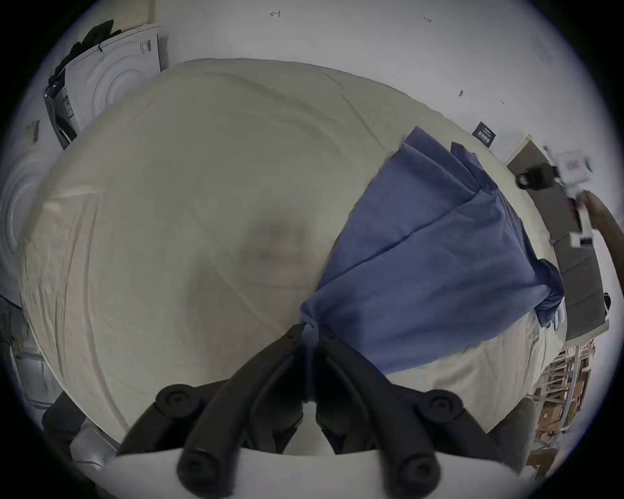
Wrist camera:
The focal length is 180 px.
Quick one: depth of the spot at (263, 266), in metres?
0.126 metres.
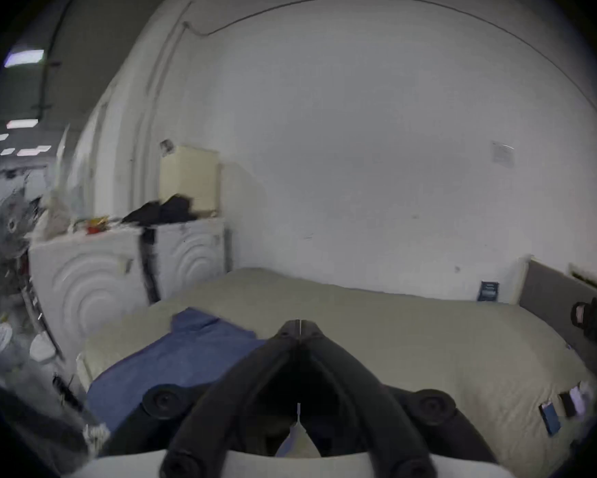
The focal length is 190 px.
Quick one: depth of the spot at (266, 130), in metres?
1.218 metres.
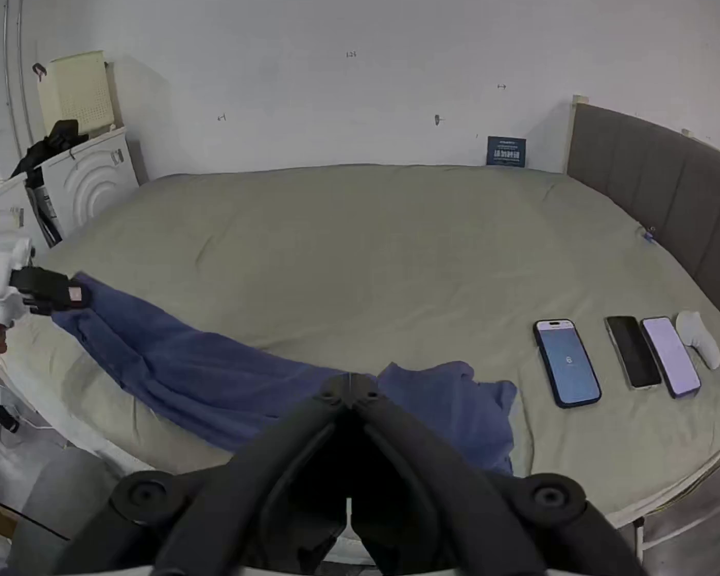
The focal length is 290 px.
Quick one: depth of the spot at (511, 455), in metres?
0.270 metres.
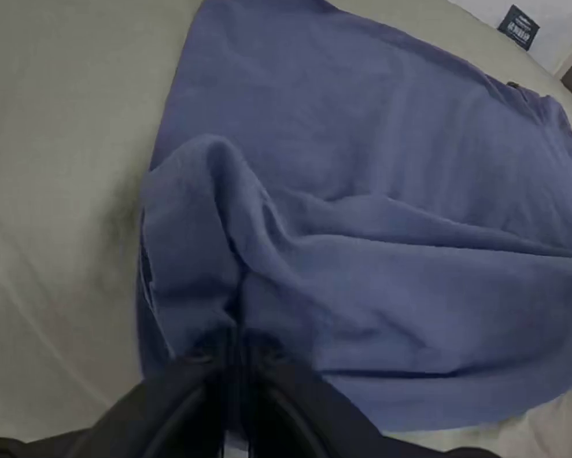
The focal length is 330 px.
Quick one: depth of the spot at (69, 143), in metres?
0.126 metres.
